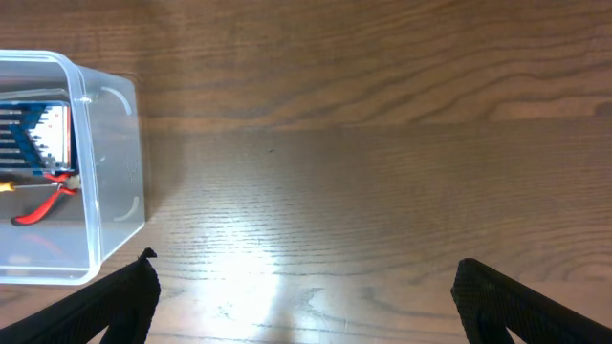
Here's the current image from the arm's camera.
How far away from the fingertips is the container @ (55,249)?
392 mm.

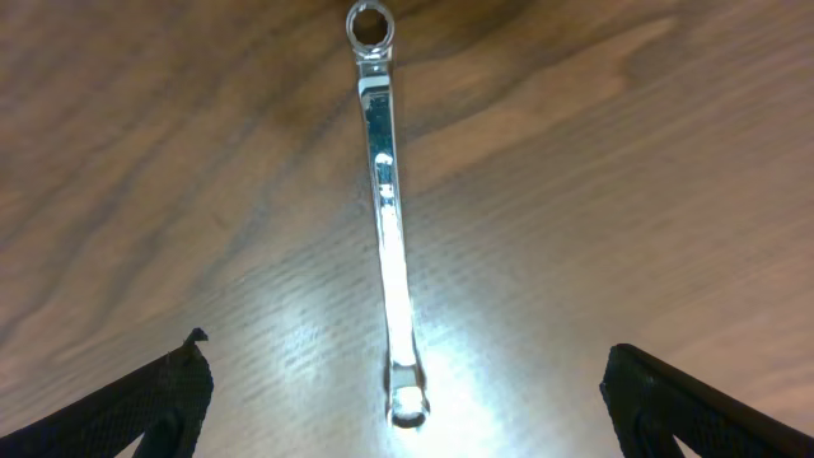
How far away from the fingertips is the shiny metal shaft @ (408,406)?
98 mm.

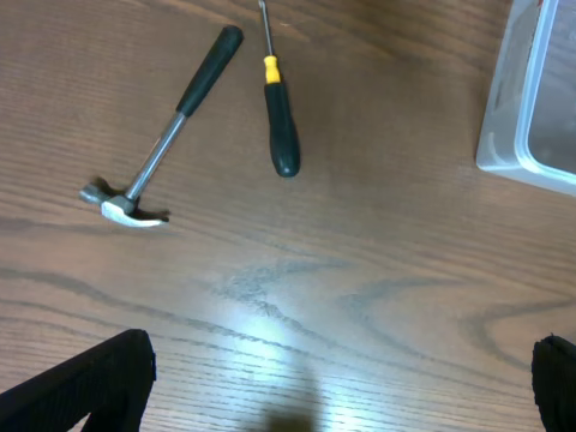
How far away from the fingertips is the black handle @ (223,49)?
297 mm.

